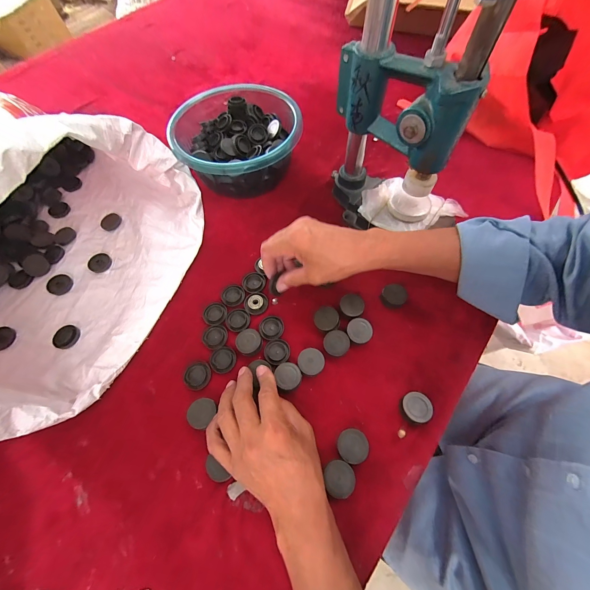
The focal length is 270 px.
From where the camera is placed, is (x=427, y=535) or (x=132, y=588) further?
(x=427, y=535)

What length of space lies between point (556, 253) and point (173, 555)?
0.495 m

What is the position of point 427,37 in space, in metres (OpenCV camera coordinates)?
(0.340, -0.660, 0.692)

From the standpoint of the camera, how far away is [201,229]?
0.437 m

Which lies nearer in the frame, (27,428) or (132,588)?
(132,588)

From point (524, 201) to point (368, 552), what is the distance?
58.4 cm

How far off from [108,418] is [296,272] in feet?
0.945

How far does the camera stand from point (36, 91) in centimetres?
66.7

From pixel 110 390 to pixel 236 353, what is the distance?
0.159 m

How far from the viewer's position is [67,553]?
274 mm

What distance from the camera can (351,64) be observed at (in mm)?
308

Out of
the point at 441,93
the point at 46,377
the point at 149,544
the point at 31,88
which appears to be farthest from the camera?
the point at 31,88

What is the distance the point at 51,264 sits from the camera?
42.7cm

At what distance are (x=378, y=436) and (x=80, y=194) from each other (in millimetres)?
631

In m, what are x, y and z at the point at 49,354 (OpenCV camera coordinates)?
(-0.333, 0.081, 0.366)

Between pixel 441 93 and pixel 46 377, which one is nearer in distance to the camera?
pixel 441 93

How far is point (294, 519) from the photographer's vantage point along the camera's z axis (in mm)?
244

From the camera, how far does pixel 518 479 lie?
1.007 ft

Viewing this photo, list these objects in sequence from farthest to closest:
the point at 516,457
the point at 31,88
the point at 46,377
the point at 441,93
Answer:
the point at 31,88, the point at 46,377, the point at 516,457, the point at 441,93

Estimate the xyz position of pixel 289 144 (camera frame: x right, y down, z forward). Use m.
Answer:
(-0.009, -0.232, 0.416)

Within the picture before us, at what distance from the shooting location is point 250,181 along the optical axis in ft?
1.452

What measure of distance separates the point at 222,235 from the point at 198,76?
50.6 centimetres

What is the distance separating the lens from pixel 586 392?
0.260 metres
